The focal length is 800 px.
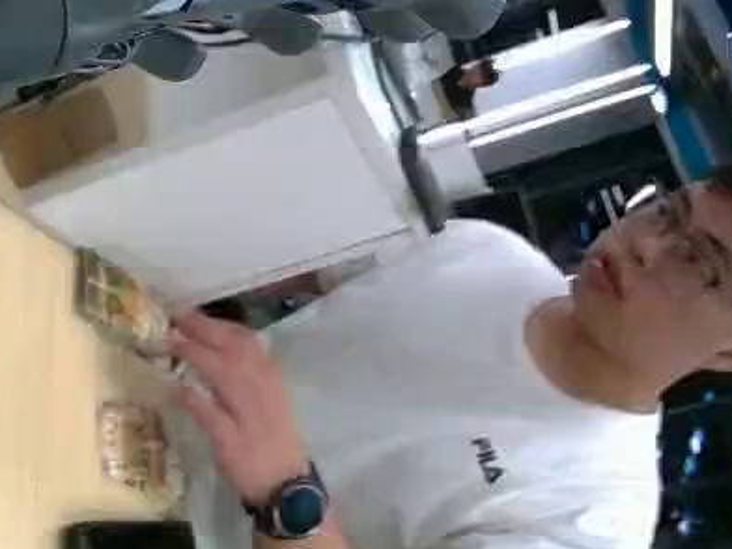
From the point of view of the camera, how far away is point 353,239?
2.034 ft

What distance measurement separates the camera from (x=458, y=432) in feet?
2.320

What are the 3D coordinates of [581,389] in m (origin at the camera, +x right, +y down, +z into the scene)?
(0.185, 0.098, 0.718)

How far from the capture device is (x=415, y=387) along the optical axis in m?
0.733

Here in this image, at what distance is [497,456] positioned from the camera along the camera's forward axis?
2.275 feet

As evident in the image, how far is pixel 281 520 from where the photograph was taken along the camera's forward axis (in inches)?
21.99

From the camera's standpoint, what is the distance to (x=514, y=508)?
678 mm

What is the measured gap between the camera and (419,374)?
0.738m

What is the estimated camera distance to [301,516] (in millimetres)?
560

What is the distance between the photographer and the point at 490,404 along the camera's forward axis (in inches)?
28.18
